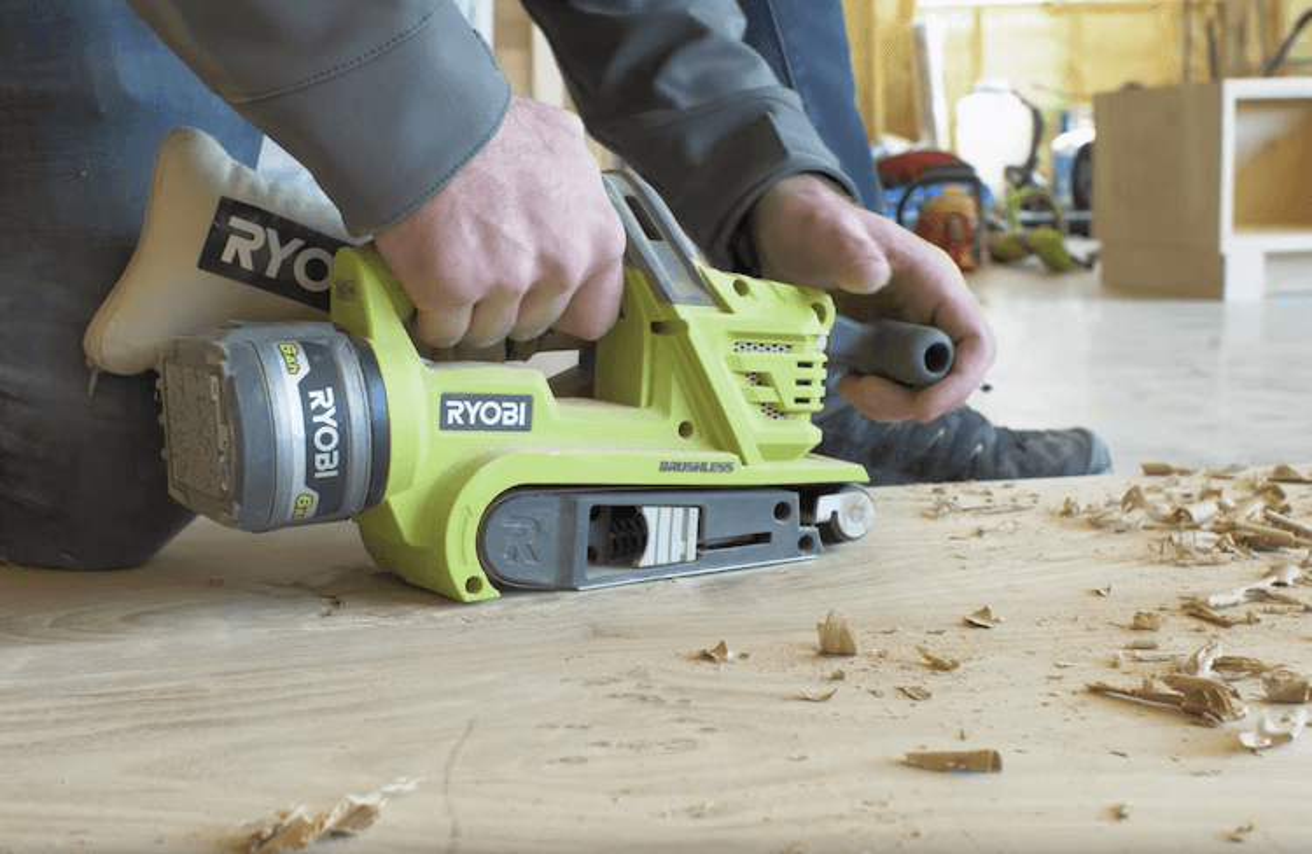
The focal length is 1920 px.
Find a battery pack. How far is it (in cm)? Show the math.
Pixel: (275, 426)
Opposite edges: (163, 408), (387, 443)
Size in pixels = sqrt((387 - 163)^2 + (443 - 408)^2) = 227 px
Real size: about 10.2 cm
Distance = focal length * real size / size in pixels = 1920 * 10.2 / 227 = 86.3 cm
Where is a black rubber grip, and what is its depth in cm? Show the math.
Pixel: (891, 350)
Opposite edges: (830, 342), (954, 357)
Size in pixels = sqrt((954 - 830)^2 + (357 - 342)^2) = 125 px
Real size: about 6.8 cm
Distance = focal length * real size / size in pixels = 1920 * 6.8 / 125 = 104.4 cm
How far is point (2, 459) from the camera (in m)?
1.005
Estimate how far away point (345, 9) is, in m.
0.832
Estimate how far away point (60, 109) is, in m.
0.987
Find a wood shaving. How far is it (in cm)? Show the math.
Pixel: (1185, 695)
Opposite edges: (1087, 685), (1246, 707)
Size in pixels = sqrt((1246 - 1087)^2 + (707 - 685)^2) = 161 px
Real size: about 6.5 cm
Distance = focal length * real size / size in pixels = 1920 * 6.5 / 161 = 77.5 cm
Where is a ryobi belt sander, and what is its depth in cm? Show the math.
Pixel: (527, 438)
Opposite edges: (170, 438), (947, 368)
Size in pixels = sqrt((947 - 170)^2 + (438 - 368)^2) = 780 px
Real size: about 37.9 cm
Distance = focal length * real size / size in pixels = 1920 * 37.9 / 780 = 93.3 cm
